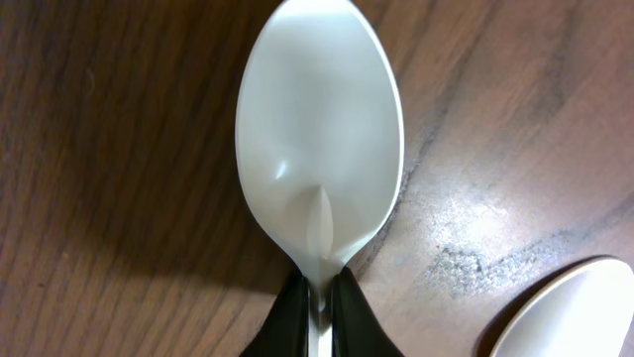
(1) Now find how far pixel <351, 34> is from pixel <367, 151>. Answer in centimeters. Round it. Just the number.
Solution: 3
(2) Let me know whether pixel <350, 154> is farther from the camera than 4 cm.
Solution: Yes
(3) What's the depth of pixel <367, 151> in this frame? Answer in centimeters. Round it. Just the number.
Solution: 8
(4) Figure out whether pixel <351, 34> or pixel <400, 254> is nearer the camera.
Solution: pixel <351, 34>
(5) How far does pixel <148, 18> sit from pixel <400, 254>? Answer in centimeters. Round it. Just the number.
Solution: 9
